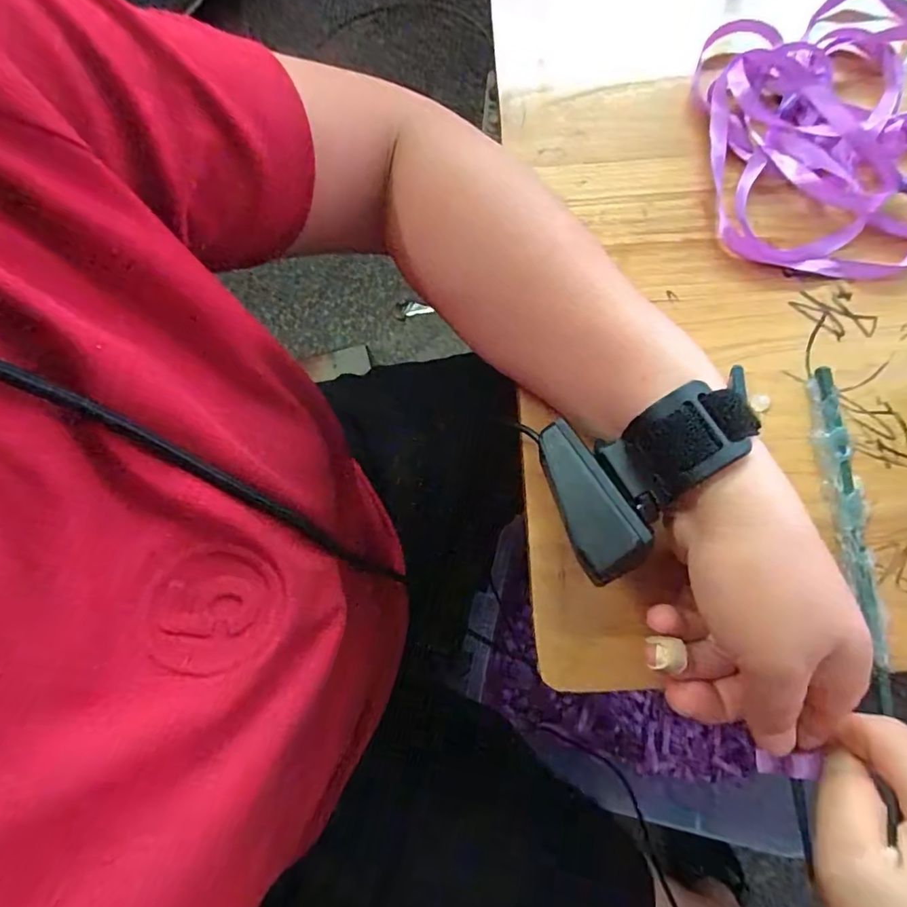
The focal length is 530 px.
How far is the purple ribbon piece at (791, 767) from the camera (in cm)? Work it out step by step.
Opposite edges: (755, 763), (820, 768)
Physical span ≈ 3.0 cm
Span in pixels = √((820 − 755)² + (768 − 763)²) = 65 px
Distance from the camera = focal length × physical span / span in pixels = 530 × 3.0 / 65 = 24.5 cm
